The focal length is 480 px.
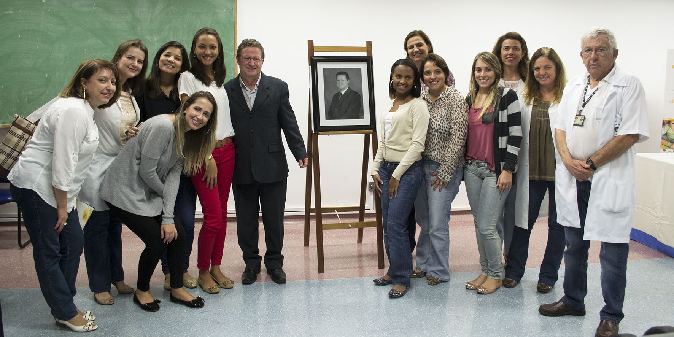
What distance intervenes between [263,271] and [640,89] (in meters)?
2.46

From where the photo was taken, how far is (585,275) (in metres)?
2.57

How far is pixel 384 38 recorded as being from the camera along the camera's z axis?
473cm

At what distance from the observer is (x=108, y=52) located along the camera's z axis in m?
4.33

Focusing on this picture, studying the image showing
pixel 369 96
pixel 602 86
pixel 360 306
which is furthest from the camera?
pixel 369 96

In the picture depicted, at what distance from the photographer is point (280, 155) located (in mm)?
3059

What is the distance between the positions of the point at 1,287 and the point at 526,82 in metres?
3.48

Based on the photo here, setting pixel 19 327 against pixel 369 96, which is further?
pixel 369 96

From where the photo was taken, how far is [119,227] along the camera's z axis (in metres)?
2.81

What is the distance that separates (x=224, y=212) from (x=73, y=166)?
960mm

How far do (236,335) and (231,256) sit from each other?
1.28 meters

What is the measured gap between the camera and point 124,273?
3275 millimetres

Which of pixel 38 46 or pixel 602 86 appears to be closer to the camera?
pixel 602 86

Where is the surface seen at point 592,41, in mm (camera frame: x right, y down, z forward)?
(1211, -604, 2275)

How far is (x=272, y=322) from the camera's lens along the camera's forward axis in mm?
2545

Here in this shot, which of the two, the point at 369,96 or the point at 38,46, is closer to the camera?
the point at 369,96

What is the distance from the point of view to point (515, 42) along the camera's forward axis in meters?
3.01

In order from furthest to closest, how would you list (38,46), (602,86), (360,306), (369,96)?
(38,46)
(369,96)
(360,306)
(602,86)

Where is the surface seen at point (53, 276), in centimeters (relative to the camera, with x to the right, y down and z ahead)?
(-135, 52, 229)

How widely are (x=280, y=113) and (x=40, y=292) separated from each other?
182cm

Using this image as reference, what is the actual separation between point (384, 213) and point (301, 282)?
71 centimetres

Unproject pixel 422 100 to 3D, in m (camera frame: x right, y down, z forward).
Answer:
(0.51, -0.41, 2.86)

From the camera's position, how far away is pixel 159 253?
2619 millimetres
